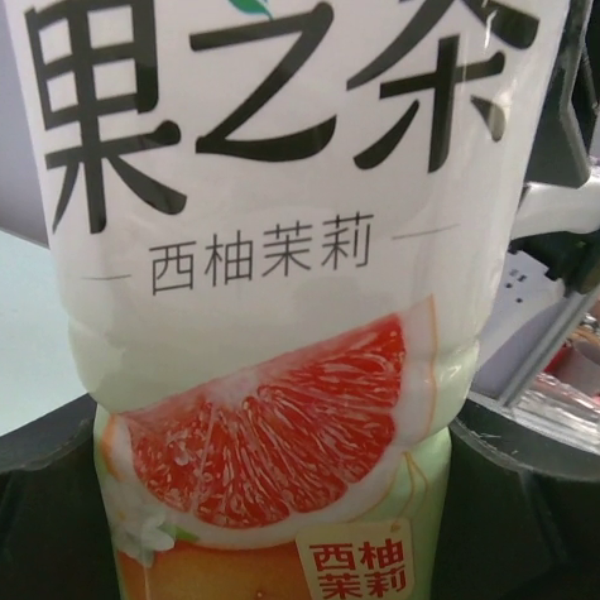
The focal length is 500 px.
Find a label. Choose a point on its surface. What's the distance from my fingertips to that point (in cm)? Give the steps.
Where the fingertips would meet: pixel (277, 363), depth ≈ 14.9 cm
Label: pixel (353, 562), depth ≈ 7.7 cm
Forward = object depth − fingertip depth = 7.7 − 14.9 = -7.2 cm
Right of the fingertips ≈ 1.3 cm
Down from the fingertips ≈ 2.3 cm
Distance = √(forward² + right² + down²) = √((-7.2)² + 1.3² + 2.3²) = 7.7 cm
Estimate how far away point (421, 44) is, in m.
0.061
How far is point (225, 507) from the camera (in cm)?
7.6
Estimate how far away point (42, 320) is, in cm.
66.9
